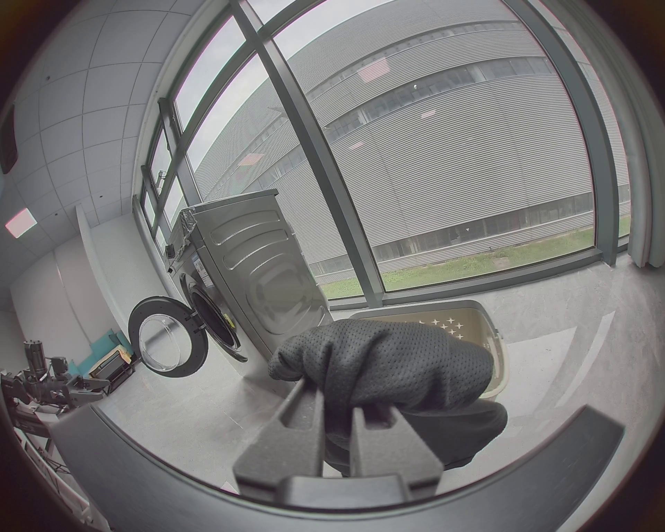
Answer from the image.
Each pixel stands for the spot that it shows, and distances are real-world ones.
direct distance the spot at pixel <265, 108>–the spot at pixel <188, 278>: 112.5cm
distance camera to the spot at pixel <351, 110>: 76.0cm
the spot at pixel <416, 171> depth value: 78.0cm
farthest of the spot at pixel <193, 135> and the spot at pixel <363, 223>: the spot at pixel <193, 135>
